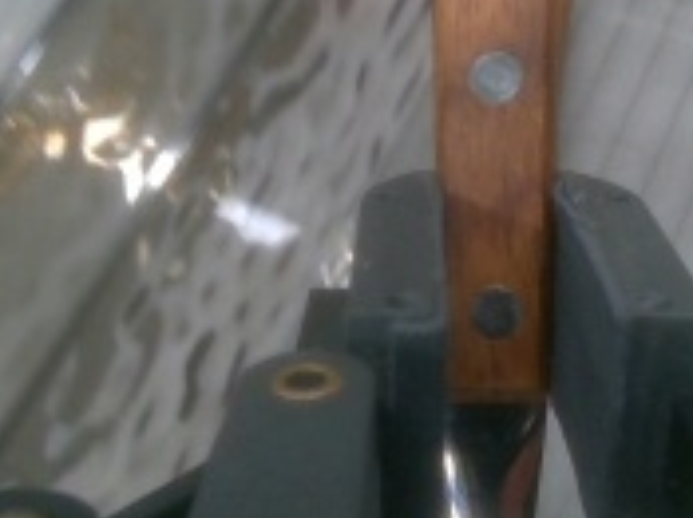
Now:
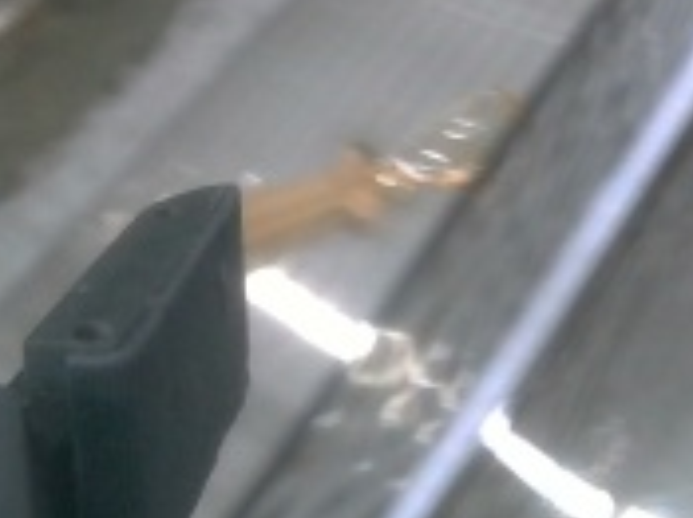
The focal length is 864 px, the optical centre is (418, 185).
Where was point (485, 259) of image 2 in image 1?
[29, 261]
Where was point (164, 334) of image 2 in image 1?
on the gripper
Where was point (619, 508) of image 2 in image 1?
hidden
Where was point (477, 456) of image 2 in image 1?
out of view
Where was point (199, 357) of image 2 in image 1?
on the gripper
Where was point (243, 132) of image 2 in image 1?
out of view
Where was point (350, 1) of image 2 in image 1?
out of view
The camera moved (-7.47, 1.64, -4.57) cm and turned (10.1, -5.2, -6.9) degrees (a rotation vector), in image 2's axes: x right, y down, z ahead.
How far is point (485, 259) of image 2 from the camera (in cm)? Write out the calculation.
Match in image 1: (29, 261)
Lens distortion: small
Without the rotation = (29, 261) rotated by (-10.1, 5.2, 6.9) degrees = (96, 370)
Parallax in x = 96 − 485 = -389 px
Pixels from centre = 96 − 418 = -322 px
Depth = (focal length × move right − pixels from centre × move ahead) / parallax = (864 × (-7.47) − (-322) × (-4.57)) / (-389) = (-6454.08 − 1471.54) / (-389) = -7925.62 / (-389) = 20.4 cm
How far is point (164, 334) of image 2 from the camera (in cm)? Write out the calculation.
Match in image 1: it moves with the camera, so can't triangulate
Estimated depth ≈ 7.2 cm
